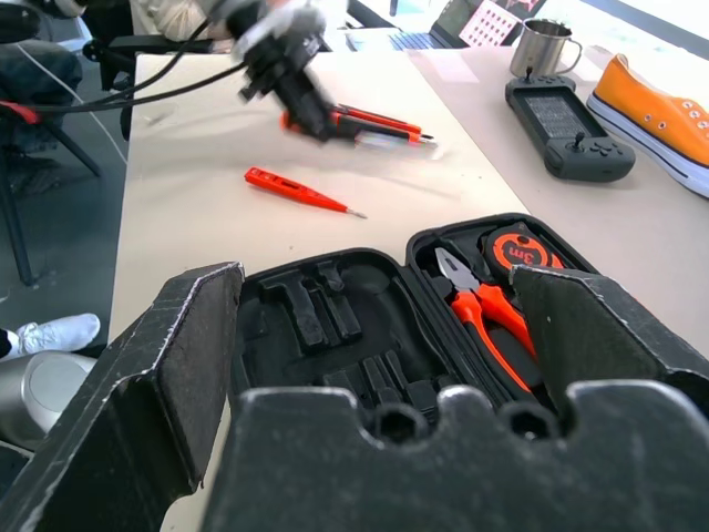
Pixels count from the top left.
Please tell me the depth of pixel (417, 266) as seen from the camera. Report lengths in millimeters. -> 334 mm.
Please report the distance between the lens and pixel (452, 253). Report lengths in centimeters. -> 35.7 cm.
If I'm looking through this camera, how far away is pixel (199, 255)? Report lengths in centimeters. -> 35.9 cm.
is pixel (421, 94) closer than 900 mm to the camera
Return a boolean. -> True
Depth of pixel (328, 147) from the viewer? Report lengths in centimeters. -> 48.0 cm.
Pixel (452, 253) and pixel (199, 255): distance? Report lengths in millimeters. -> 206 mm.
